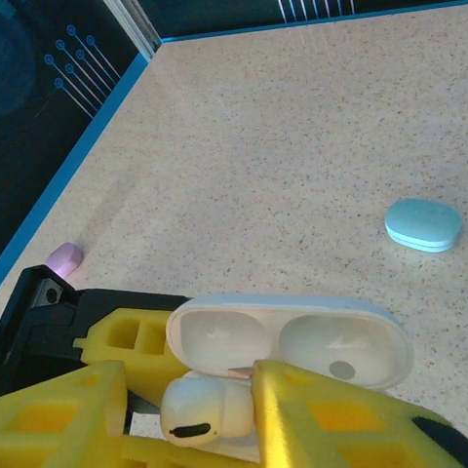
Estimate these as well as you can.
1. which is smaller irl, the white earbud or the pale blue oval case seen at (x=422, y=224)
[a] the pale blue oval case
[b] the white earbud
[b]
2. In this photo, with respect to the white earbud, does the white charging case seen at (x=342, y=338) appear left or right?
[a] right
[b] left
[a]
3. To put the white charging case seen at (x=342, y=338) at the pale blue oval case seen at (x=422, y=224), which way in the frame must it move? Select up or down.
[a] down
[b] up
[b]
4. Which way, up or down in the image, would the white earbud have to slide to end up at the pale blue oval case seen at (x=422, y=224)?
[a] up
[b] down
[a]
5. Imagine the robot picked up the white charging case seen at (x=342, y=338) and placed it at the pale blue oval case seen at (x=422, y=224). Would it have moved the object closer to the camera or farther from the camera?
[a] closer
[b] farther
[b]
